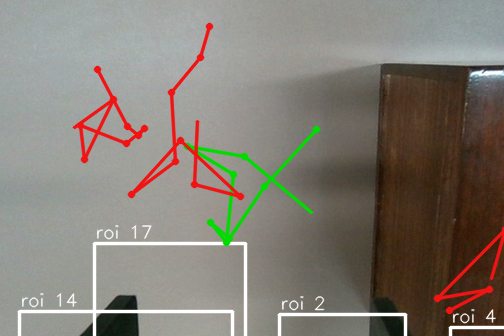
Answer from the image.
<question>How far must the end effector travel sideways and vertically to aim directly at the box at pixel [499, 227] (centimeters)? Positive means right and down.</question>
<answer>[+18.0, -0.5]</answer>
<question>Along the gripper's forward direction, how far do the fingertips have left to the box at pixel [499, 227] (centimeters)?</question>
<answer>14.0</answer>
